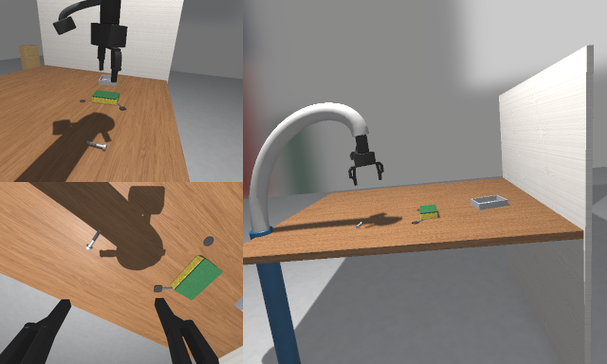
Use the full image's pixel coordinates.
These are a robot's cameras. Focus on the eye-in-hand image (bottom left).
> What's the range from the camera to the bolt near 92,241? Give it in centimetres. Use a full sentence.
The bolt near 92,241 sits 26.2 centimetres from the camera.
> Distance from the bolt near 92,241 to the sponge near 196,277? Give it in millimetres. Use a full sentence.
A string stretched from the sponge near 196,277 to the bolt near 92,241 would measure 289 millimetres.
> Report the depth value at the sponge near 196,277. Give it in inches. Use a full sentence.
The sponge near 196,277 lies at roughly 11.7 inches from the camera.
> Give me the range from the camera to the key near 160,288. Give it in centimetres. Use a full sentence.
The key near 160,288 lies at roughly 34.6 centimetres from the camera.
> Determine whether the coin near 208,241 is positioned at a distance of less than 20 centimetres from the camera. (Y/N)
N
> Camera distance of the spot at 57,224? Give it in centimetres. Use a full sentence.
The estimated depth of the spot at 57,224 from the camera is 25.3 centimetres.
